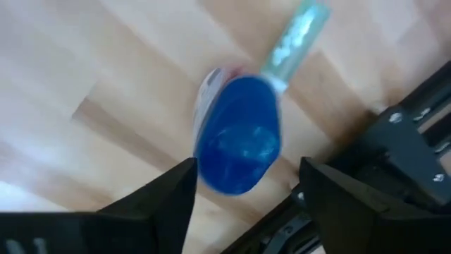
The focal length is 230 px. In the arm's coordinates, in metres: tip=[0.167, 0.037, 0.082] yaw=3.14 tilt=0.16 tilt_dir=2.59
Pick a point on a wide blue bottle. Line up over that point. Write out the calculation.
Wide blue bottle: pixel (238, 134)
Going straight down, the gripper lands at: (248, 159)
Gap right in the image ≈ -0.005 m
Gap up in the image ≈ 0.013 m
Image right, in the arm's axes = (cos(yaw), sin(yaw)) = (cos(3.14), sin(3.14)) = (-1.000, 0.002)
Image up, in the arm's axes = (-sin(yaw), cos(yaw)) = (-0.002, -1.000)
Move = gap right * image right + gap up * image up = -0.005 * (-1.000, 0.002) + 0.013 * (-0.002, -1.000) = (0.005, -0.013) m
Target = tip + move = (0.167, 0.037) + (0.005, -0.013) = (0.172, 0.024) m
Distance to move = sqrt(0.005^2 + (-0.013)^2) = 0.014 m
Lined up before the move (within 0.02 m)? 0.014 < 0.02, so yes
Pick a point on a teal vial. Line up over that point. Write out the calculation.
Teal vial: pixel (296, 39)
Going straight down, the gripper lands at: (248, 159)
Gap right in the image ≈ 0.053 m
Gap up in the image ≈ 0.050 m
Image right, in the arm's axes = (cos(yaw), sin(yaw)) = (cos(3.14), sin(3.14)) = (-1.000, 0.002)
Image up, in the arm's axes = (-sin(yaw), cos(yaw)) = (-0.002, -1.000)
Move = gap right * image right + gap up * image up = 0.053 * (-1.000, 0.002) + 0.050 * (-0.002, -1.000) = (-0.053, -0.050) m
Target = tip + move = (0.167, 0.037) + (-0.053, -0.050) = (0.114, -0.013) m
Distance to move = sqrt((-0.053)^2 + (-0.050)^2) = 0.073 m
Lined up before the move (within 0.02 m)? 0.073 >= 0.02, so no
